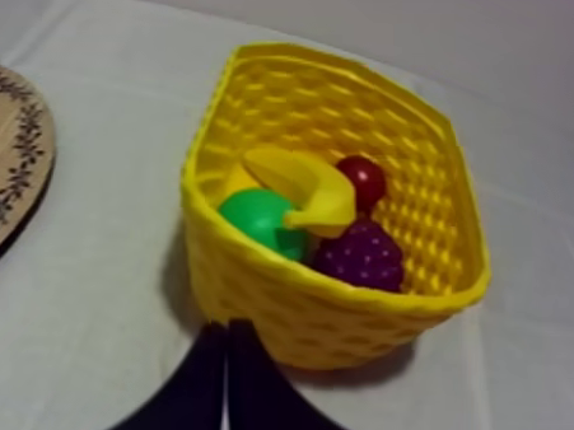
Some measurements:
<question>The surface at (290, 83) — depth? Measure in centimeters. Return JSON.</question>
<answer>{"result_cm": 38}</answer>
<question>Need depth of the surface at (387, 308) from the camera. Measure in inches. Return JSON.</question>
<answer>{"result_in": 9}</answer>
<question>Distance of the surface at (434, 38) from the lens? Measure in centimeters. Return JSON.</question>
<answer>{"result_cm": 61}</answer>
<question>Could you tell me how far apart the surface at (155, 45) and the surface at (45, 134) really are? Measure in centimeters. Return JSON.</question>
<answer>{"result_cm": 20}</answer>
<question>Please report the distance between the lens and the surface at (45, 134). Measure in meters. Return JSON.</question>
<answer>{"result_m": 0.35}</answer>
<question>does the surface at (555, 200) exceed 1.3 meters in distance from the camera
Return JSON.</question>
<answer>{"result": false}</answer>
